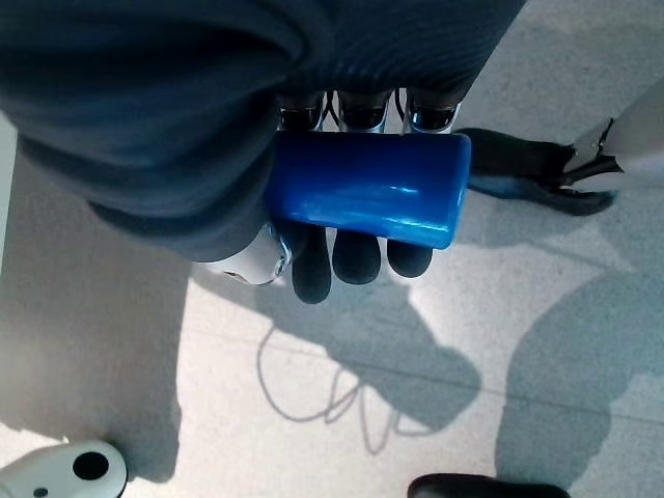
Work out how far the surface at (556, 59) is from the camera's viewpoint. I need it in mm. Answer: Close to 471 millimeters.
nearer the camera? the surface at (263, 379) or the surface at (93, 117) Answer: That would be the surface at (93, 117).
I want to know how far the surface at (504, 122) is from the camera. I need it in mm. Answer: That's 482 millimeters.
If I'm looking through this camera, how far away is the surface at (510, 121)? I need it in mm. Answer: Somewhere near 482 millimeters.
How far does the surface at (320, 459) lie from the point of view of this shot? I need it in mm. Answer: 499 millimeters, roughly.
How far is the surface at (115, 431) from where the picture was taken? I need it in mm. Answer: The camera is 533 millimeters from the surface at (115, 431).
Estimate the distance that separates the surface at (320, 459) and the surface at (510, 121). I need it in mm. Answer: Close to 576 millimeters.
